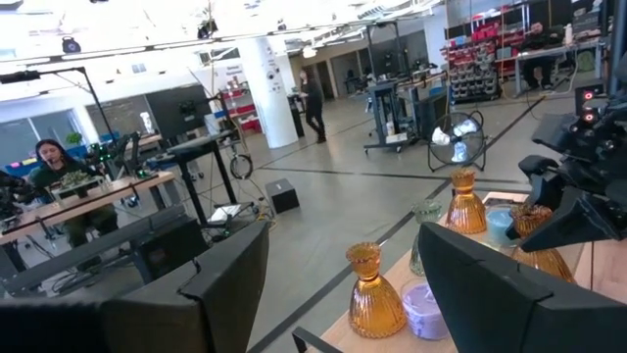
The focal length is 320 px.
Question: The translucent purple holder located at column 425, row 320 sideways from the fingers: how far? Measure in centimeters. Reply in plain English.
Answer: In the left-right direction, the translucent purple holder located at column 425, row 320 is displaced from the claw by 9.6 cm to the right.

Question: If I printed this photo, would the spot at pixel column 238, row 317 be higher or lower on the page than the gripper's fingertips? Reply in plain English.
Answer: The spot at pixel column 238, row 317 is lower in the photo.

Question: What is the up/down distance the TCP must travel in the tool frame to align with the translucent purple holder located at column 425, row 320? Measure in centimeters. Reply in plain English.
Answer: In the gripper frame, the vertical correction needed to align with the translucent purple holder located at column 425, row 320 is 17.9 cm down.

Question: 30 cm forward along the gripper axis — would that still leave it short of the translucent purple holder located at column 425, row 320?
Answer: no

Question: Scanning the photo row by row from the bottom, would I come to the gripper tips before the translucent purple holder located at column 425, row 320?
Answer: No.

